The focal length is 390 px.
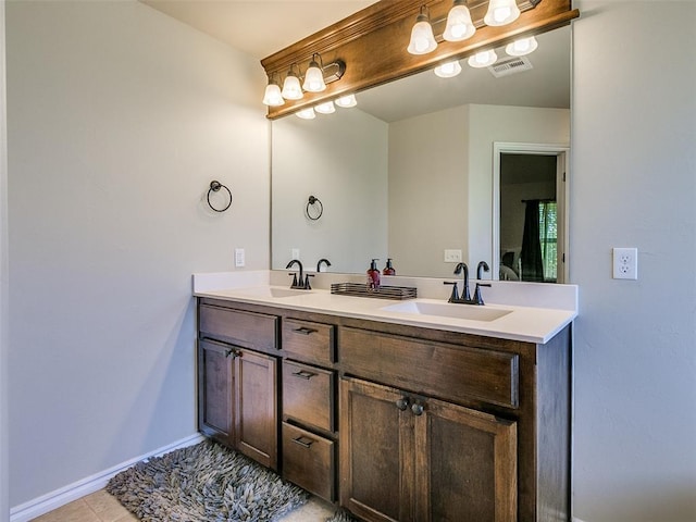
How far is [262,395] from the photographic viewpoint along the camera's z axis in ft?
5.99

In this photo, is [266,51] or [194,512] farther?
[266,51]

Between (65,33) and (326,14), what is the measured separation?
47.8 inches

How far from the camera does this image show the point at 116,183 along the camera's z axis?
1886mm

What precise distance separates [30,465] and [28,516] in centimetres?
20

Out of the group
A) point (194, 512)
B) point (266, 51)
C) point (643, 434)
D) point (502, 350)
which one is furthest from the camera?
point (266, 51)

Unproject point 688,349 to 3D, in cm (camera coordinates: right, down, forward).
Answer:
(113, 29, 128)

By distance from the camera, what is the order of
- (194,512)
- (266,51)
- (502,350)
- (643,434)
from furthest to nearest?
1. (266,51)
2. (194,512)
3. (643,434)
4. (502,350)

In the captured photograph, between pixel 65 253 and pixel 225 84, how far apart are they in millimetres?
1322

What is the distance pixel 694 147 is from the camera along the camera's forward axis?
125cm

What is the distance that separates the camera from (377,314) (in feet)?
4.64

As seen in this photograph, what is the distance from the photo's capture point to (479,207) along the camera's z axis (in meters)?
1.78

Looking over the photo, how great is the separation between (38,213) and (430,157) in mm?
1787

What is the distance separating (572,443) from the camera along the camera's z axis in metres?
1.48

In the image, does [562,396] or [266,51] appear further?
[266,51]

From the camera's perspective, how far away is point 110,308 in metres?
1.88

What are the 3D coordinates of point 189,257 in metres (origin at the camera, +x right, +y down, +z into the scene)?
(-0.90, -0.02, 2.19)

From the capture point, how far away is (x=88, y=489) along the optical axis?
5.83 feet

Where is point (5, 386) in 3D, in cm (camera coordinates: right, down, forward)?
(-87, 32, 98)

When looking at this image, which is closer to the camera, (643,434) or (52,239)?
(643,434)

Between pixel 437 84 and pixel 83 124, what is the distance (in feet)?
5.49

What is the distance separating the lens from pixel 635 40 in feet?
4.41

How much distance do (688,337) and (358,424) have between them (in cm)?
117
